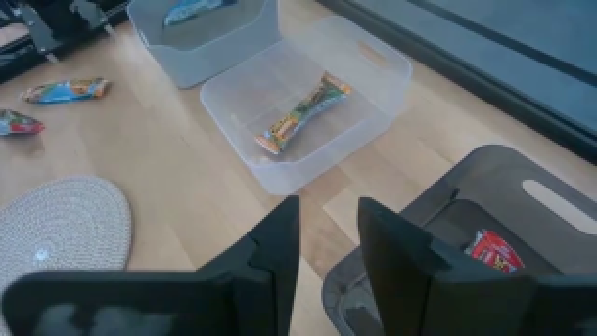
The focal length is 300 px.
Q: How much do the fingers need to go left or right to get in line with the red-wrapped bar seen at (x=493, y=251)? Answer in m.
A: Right by 0.151 m
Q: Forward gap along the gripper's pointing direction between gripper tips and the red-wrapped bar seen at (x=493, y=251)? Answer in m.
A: 0.112 m
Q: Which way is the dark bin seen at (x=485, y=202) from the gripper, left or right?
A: Right
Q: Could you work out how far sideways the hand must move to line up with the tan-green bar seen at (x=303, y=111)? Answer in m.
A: Left by 0.004 m
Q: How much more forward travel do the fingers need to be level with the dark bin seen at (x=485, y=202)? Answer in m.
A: 0.171 m
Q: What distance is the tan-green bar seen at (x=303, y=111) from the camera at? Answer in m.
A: 0.362 m
